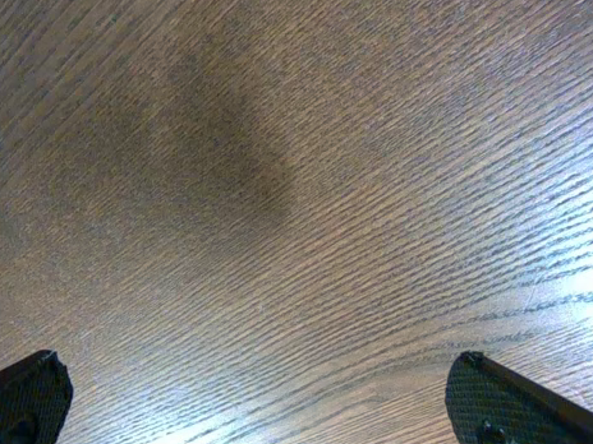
the point at (x=229, y=229) distance from the point at (x=524, y=125) (inches)	4.3
measured distance the point at (x=542, y=147) to the point at (x=556, y=274) (inches)	1.8
the point at (x=78, y=77) to the point at (x=588, y=100) straight line (inches)	7.0
depth reading for the point at (x=289, y=236) (inches)	6.4
